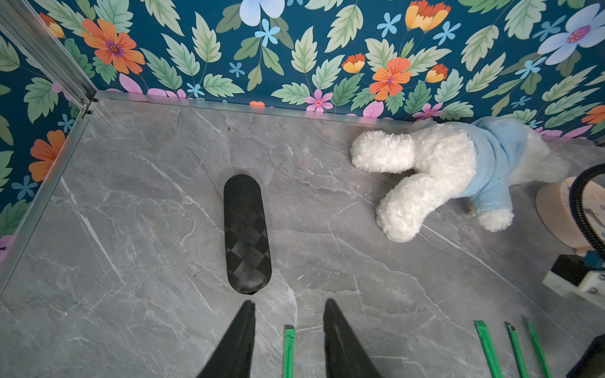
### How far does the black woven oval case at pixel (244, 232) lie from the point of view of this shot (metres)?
It's roughly 0.296 metres from the lens.

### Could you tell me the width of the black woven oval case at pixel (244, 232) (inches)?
I'd estimate 2.3 inches.

